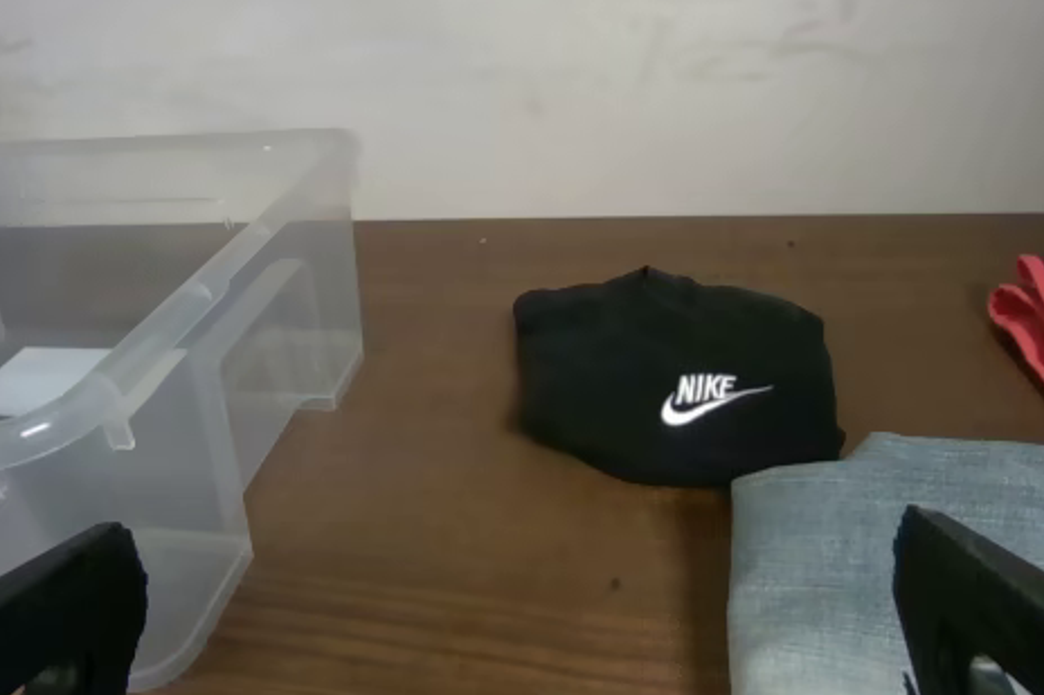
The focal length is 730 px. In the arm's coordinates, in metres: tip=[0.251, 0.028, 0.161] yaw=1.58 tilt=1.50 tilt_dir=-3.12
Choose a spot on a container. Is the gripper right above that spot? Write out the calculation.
Container: at (127, 266)
Where the gripper would land: below the image
Gap right in the image: about -0.232 m
Gap up in the image: about 0.328 m
Image right, in the arm's axes = (cos(yaw), sin(yaw)) = (cos(1.58), sin(1.58)) = (-0.009, 1.000)
Image up, in the arm's axes = (-sin(yaw), cos(yaw)) = (-1.000, -0.009)
Move = gap right * image right + gap up * image up = -0.232 * (-0.009, 1.000) + 0.328 * (-1.000, -0.009) = (-0.326, -0.235) m
Goal = tip + move = (0.251, 0.028) + (-0.326, -0.235) = (-0.075, -0.207) m
Length of the move = sqrt((-0.326)^2 + (-0.235)^2) = 0.402 m
Lined up (within 0.02 m)? 0.402 >= 0.02, so no
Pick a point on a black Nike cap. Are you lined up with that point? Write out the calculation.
Black Nike cap: at (678, 378)
Where the gripper would land: below the image
Gap right in the image: about 0.080 m
Gap up in the image: about 0.227 m
Image right, in the arm's axes = (cos(yaw), sin(yaw)) = (cos(1.58), sin(1.58)) = (-0.009, 1.000)
Image up, in the arm's axes = (-sin(yaw), cos(yaw)) = (-1.000, -0.009)
Move = gap right * image right + gap up * image up = 0.080 * (-0.009, 1.000) + 0.227 * (-1.000, -0.009) = (-0.228, 0.078) m
Goal = tip + move = (0.251, 0.028) + (-0.228, 0.078) = (0.023, 0.106) m
Length of the move = sqrt((-0.228)^2 + 0.078^2) = 0.241 m
Lined up (within 0.02 m)? 0.241 >= 0.02, so no
